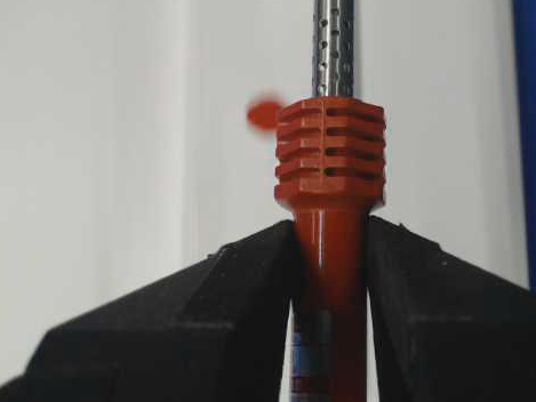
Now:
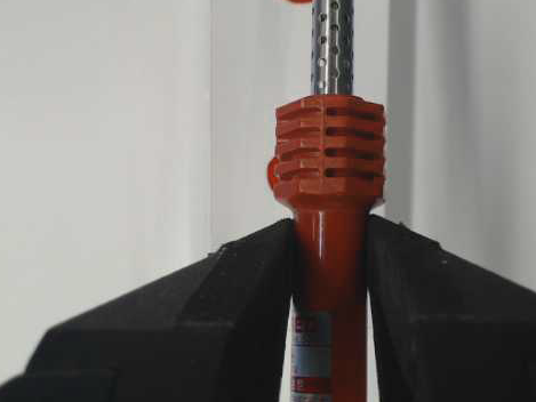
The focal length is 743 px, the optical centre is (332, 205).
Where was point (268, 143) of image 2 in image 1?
hidden
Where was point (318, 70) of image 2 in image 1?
moved
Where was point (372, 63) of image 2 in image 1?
hidden
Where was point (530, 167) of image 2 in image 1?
hidden
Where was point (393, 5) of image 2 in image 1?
hidden
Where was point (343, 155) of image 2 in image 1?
moved
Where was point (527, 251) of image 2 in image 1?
hidden
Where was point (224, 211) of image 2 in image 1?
hidden
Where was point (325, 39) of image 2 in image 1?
moved
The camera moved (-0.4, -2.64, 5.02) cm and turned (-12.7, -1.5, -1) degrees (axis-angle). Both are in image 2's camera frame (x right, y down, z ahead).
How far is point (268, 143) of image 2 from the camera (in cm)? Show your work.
Same point in image 1: hidden, so can't triangulate
Estimated depth ≈ 24.2 cm
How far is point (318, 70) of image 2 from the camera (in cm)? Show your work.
Same point in image 1: it moved, so can't triangulate
Estimated depth ≈ 15.8 cm
